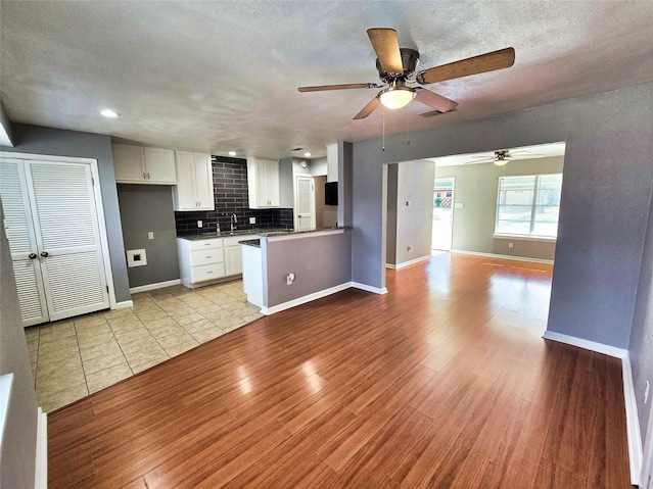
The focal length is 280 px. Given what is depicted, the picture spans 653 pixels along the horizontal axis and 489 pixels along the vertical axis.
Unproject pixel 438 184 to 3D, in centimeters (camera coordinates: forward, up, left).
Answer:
(802, 172, -322)

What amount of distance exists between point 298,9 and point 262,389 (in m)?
2.51

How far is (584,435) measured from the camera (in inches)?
70.1

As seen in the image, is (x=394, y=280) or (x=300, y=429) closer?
(x=300, y=429)

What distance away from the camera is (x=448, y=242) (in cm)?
795

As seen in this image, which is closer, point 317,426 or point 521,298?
point 317,426

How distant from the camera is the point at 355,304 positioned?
4054 millimetres

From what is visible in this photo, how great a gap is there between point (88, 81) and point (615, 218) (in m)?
4.51

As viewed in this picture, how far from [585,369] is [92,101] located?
494 centimetres

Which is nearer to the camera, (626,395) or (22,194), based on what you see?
(626,395)

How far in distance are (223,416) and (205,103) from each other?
103 inches

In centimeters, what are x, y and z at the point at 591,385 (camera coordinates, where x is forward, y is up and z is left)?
(224, -113, -212)

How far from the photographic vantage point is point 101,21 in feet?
4.73

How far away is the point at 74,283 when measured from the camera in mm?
3628

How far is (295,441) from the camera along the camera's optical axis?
1.78 m

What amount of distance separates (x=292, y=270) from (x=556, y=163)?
20.4 ft

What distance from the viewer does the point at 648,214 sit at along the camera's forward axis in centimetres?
233

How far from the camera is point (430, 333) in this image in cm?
316

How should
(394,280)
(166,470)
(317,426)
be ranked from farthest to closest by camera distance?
(394,280), (317,426), (166,470)

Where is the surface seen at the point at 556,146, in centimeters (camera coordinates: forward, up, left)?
(496, 174, -408)

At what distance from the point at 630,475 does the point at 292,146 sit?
187 inches

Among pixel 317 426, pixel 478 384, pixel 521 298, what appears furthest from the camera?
pixel 521 298

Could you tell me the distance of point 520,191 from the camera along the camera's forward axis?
665 centimetres
